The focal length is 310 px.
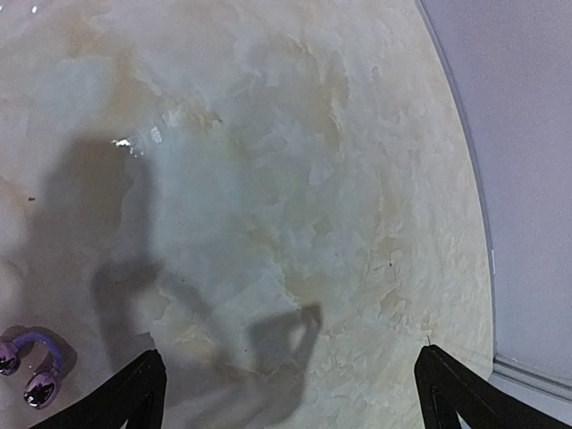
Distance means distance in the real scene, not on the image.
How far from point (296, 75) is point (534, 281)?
1.201 feet

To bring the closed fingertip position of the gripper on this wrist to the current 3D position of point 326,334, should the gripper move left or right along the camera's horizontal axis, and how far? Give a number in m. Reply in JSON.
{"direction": "right", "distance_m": 0.020}

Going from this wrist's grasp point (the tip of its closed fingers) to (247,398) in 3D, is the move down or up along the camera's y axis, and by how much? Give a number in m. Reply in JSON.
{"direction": "down", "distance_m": 0.039}

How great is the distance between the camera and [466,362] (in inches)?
11.61

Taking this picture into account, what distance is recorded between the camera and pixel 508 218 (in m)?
0.269

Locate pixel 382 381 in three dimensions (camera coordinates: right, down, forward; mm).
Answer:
(70, 123, 193)

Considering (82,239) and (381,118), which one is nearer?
(82,239)

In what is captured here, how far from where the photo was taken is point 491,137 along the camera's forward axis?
23.3 centimetres

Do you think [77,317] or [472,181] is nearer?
[77,317]

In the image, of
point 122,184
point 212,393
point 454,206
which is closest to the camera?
point 122,184

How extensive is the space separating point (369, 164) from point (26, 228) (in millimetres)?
157

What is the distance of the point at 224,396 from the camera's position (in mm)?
124

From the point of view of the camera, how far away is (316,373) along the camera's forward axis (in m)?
0.154

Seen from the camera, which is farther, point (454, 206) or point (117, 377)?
point (454, 206)

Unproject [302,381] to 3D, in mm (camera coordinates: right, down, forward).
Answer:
(8, 91, 149)

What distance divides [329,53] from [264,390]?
0.171 meters

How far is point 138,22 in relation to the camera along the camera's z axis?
8.7 cm

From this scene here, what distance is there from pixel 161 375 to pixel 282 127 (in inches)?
4.28

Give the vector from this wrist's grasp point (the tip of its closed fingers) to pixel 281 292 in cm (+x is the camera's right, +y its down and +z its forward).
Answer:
(-0.4, -1.7, 4.2)

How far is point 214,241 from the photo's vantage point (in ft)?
0.378

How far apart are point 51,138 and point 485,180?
1.108ft

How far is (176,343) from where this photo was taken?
0.361 feet

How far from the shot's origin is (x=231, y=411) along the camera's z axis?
5.01 inches

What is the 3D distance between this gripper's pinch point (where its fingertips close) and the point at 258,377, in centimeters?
5.1

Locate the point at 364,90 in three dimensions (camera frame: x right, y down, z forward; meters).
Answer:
(0.041, -0.065, 0.149)

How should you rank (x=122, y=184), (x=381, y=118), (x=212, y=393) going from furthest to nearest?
(x=381, y=118), (x=212, y=393), (x=122, y=184)

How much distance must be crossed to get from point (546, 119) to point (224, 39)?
0.248 m
